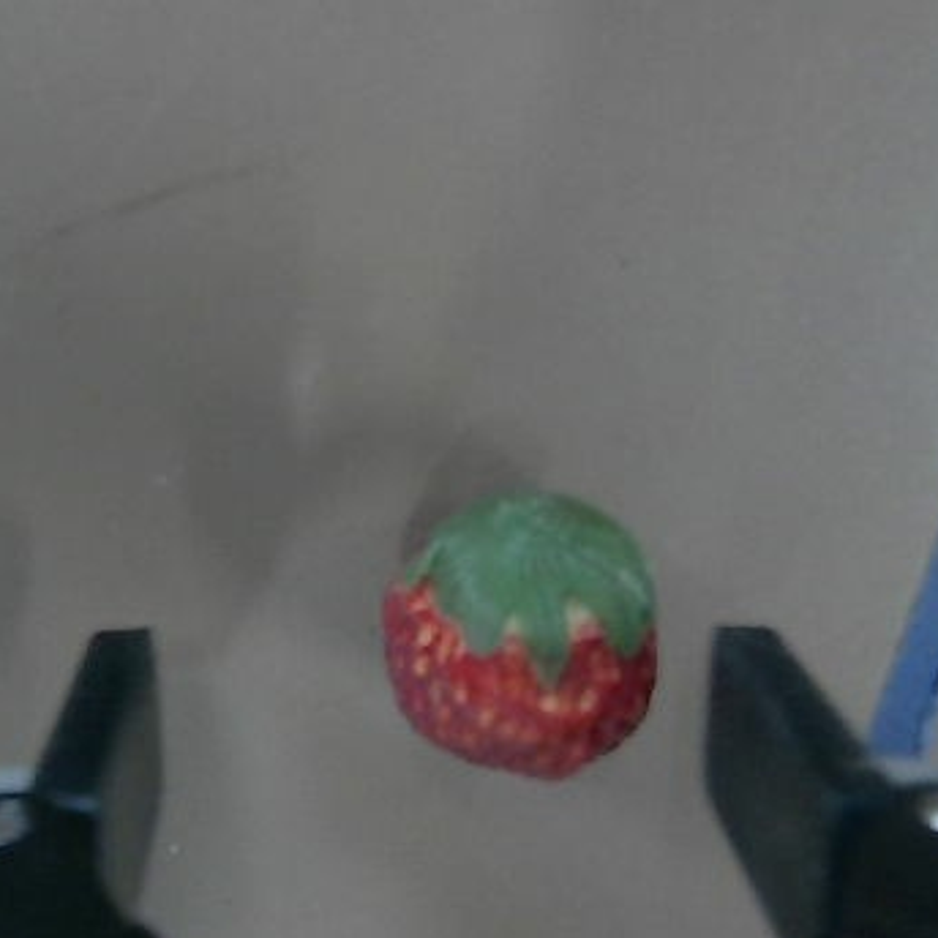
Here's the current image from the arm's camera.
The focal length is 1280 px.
1. left/right distance from the fingertips to the strawberry located at column 522, row 642
Right: 8 mm.
